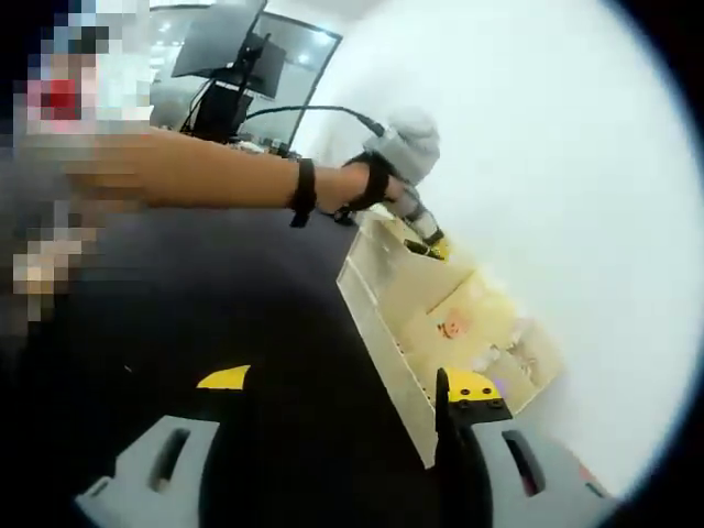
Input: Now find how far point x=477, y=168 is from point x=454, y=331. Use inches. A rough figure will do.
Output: roughly 13 in
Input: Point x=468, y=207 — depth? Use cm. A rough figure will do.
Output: 43 cm or so.
